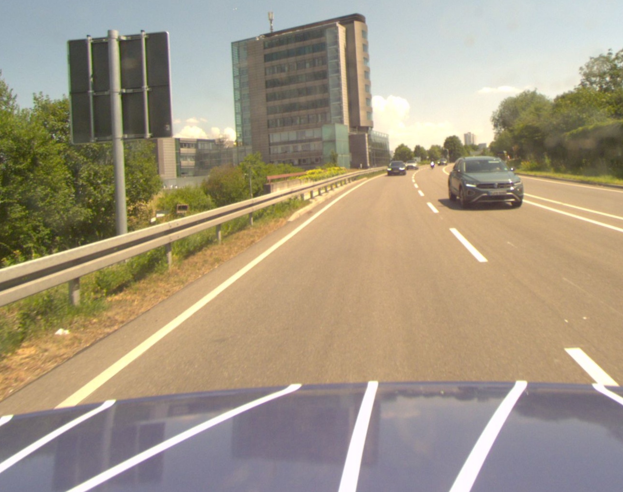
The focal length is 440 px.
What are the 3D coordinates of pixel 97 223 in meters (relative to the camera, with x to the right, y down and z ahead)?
(-9.86, -1.26, 22.68)

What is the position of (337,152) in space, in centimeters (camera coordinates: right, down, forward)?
(466, -1547, 7096)

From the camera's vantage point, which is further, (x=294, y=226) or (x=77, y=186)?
(x=77, y=186)

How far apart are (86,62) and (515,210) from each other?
1143 centimetres

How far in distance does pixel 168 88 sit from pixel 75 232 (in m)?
17.6

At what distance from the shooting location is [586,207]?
40.2ft

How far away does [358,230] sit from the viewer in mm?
10604

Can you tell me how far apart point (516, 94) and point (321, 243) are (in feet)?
227

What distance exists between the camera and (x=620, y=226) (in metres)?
8.92

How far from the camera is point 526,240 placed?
27.0 feet

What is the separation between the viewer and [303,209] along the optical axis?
14.1 metres

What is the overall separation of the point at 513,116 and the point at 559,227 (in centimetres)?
6488

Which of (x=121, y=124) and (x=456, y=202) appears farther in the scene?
(x=456, y=202)

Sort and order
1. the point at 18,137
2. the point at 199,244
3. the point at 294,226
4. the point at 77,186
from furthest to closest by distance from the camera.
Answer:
the point at 77,186
the point at 18,137
the point at 294,226
the point at 199,244

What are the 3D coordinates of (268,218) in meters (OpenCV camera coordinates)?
(-1.07, -0.81, 12.42)

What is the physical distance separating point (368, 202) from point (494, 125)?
61.1m

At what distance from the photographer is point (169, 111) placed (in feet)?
27.4

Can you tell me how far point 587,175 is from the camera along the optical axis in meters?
23.9

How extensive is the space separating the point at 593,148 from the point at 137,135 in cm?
2597

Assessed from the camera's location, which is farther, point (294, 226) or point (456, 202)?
point (456, 202)

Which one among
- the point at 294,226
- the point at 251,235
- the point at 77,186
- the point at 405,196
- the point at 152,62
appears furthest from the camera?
the point at 77,186

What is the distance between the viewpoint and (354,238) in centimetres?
959

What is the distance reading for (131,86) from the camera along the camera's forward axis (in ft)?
27.3
